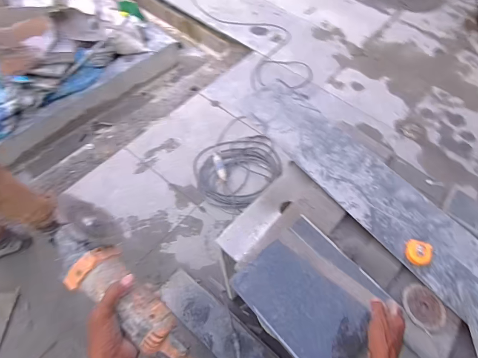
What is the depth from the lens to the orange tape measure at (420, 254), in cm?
80.9
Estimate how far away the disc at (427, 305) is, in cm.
76.1
